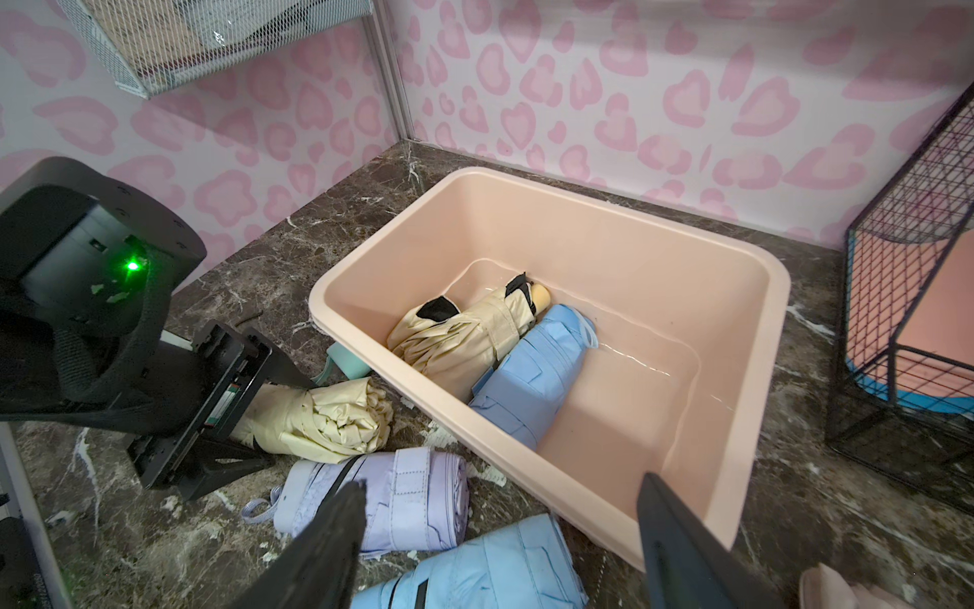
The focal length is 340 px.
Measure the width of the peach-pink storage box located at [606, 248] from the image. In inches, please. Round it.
11 in
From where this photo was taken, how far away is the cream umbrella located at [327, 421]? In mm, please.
287 mm
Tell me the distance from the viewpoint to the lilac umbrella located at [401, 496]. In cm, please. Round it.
26 cm
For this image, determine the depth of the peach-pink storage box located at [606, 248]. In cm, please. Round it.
31 cm
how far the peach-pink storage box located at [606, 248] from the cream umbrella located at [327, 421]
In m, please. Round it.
0.28 m
